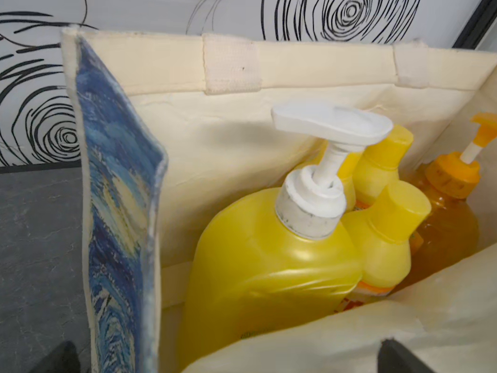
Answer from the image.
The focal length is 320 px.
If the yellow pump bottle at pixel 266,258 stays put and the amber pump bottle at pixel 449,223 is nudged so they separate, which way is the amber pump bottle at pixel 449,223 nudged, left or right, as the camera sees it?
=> Right.
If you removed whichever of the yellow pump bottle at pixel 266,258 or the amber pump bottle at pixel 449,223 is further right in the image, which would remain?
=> The yellow pump bottle.
